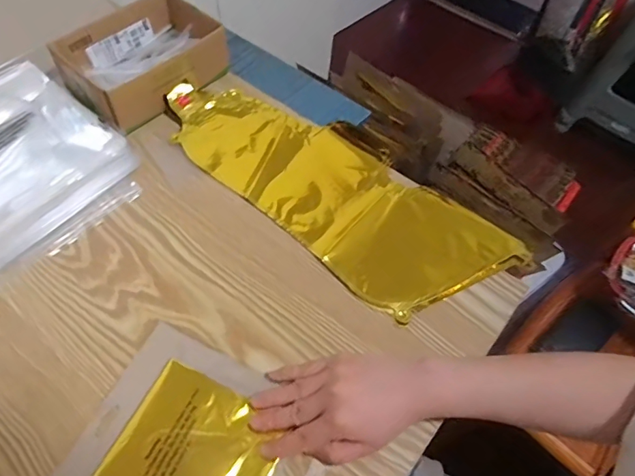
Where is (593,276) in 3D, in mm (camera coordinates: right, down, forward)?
(472, 66, 863)

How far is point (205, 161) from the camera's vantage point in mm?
572

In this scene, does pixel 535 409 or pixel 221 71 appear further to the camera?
pixel 221 71

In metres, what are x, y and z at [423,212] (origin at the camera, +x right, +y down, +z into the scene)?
(0.121, -0.029, 0.564)

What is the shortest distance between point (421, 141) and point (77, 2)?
1.980 ft

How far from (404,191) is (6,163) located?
18.10 inches

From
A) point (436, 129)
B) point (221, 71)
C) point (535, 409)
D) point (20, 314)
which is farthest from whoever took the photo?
point (436, 129)

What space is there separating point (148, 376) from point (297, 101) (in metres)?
0.456

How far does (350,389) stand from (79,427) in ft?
0.772

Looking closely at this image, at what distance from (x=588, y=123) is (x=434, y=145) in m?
1.373

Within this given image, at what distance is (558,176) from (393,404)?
686 millimetres

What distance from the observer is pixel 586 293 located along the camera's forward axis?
0.865m

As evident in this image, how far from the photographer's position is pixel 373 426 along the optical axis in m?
0.394

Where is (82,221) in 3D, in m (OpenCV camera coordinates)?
(-0.258, -0.018, 0.514)

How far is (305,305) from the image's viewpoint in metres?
0.485

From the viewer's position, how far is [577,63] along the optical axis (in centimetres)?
169.6

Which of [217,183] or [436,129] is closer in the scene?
[217,183]

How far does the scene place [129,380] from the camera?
42.7 centimetres

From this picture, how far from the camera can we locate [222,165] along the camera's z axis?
570 mm

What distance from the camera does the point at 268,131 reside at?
0.598 metres

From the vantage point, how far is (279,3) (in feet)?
4.545

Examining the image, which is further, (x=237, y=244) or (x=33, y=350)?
(x=237, y=244)

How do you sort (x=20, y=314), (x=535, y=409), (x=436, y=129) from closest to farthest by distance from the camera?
(x=535, y=409), (x=20, y=314), (x=436, y=129)
